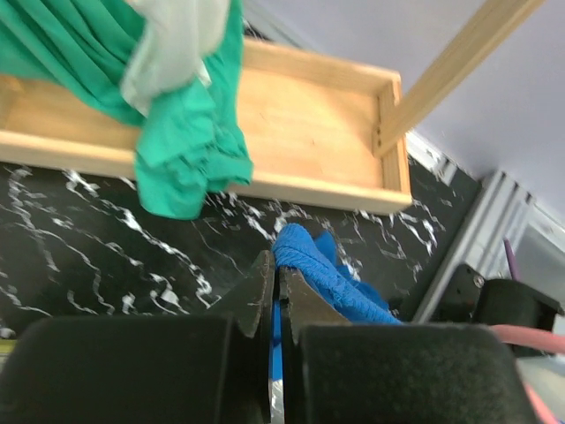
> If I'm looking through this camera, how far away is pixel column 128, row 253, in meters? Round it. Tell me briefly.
From where the picture was taken, pixel column 128, row 253 is about 0.43m away.
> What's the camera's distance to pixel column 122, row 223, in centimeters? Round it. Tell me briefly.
Pixel column 122, row 223 is at a depth of 44cm.
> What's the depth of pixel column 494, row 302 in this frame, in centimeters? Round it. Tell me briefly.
From where the picture was taken, pixel column 494, row 302 is about 39cm away.
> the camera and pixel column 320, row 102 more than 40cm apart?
Yes.
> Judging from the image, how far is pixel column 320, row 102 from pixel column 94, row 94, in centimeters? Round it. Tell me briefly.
The Euclidean distance from pixel column 320, row 102 to pixel column 94, row 94 measures 33cm.
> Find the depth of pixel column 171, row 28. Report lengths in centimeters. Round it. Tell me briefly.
In camera coordinates, pixel column 171, row 28 has a depth of 25cm.
